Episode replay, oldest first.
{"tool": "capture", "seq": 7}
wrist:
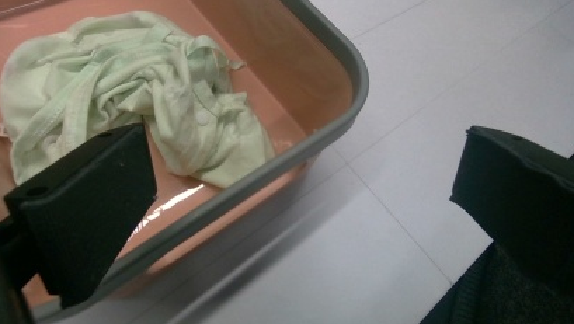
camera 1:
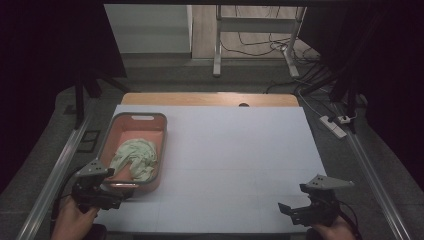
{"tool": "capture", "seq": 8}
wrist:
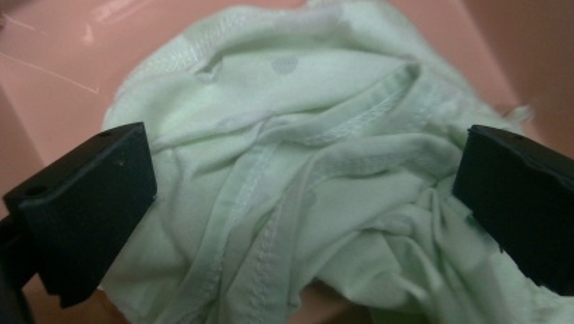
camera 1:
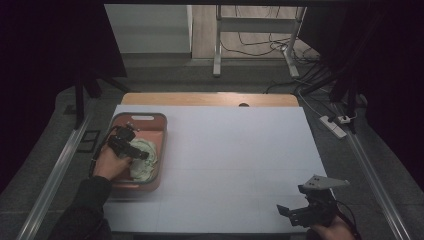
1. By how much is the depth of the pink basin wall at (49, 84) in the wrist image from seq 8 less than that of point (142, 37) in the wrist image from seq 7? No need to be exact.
10 cm.
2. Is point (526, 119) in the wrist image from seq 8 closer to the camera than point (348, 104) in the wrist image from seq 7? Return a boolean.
True
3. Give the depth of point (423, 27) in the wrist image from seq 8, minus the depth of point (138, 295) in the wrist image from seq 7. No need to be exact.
-5 cm.
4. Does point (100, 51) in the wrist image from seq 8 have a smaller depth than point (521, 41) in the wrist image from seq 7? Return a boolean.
True
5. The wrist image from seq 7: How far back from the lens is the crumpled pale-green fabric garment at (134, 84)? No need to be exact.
20 cm.
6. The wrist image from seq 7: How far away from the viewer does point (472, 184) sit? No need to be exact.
8 cm.
